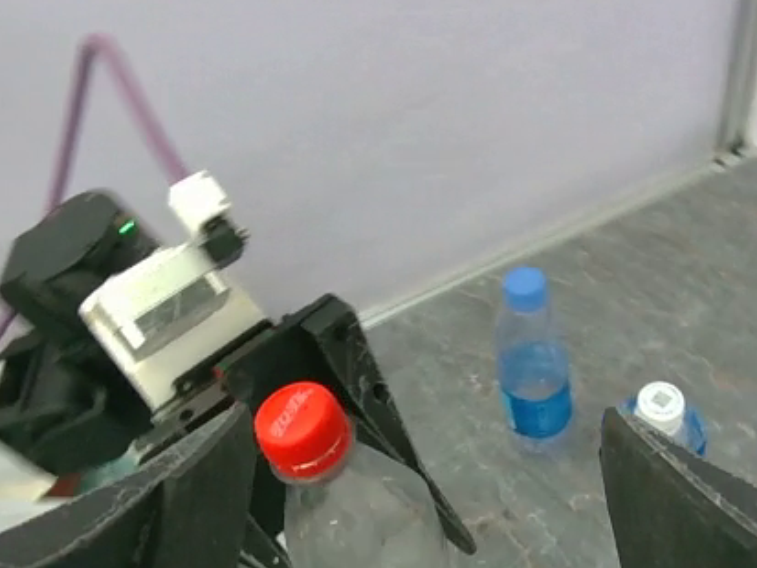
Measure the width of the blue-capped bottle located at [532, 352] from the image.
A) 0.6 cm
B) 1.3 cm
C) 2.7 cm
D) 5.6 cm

D)

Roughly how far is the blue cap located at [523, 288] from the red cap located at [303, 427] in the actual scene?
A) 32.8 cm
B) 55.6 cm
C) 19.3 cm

A)

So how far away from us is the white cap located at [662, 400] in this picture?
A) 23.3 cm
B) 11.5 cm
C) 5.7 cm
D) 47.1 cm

D)

